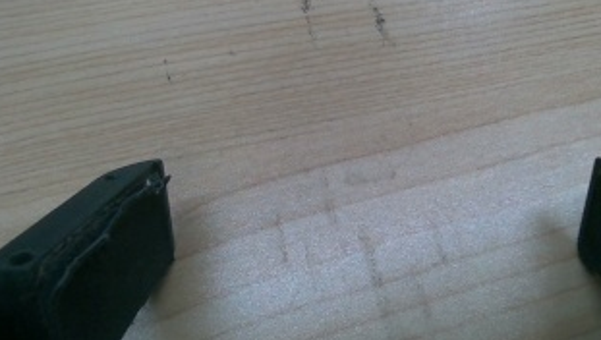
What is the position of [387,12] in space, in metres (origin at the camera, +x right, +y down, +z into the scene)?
(0.028, -0.050, 0.129)

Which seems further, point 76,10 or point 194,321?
point 76,10

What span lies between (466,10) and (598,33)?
4.2 cm

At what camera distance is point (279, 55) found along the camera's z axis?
126mm

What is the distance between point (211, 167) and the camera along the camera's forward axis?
0.114 m

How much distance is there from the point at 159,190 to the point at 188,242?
0.027m

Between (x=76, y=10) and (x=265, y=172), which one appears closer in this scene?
(x=265, y=172)

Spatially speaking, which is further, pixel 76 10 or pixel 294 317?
pixel 76 10

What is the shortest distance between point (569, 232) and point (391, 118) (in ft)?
0.178

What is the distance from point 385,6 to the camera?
13.0cm

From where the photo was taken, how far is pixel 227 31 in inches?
5.11

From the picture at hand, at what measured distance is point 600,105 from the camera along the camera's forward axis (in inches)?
4.50

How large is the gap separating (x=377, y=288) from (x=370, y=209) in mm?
20

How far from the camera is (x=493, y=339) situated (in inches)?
3.73

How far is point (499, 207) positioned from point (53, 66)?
0.133m

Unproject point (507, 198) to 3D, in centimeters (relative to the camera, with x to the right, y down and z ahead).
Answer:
(5.4, 0.7, 10.6)

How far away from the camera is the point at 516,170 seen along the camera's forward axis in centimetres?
10.9

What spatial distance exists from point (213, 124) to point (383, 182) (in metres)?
0.049

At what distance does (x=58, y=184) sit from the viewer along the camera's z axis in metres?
0.115

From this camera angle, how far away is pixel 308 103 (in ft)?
0.391

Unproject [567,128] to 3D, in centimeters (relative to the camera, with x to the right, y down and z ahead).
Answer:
(7.5, -1.2, 11.2)
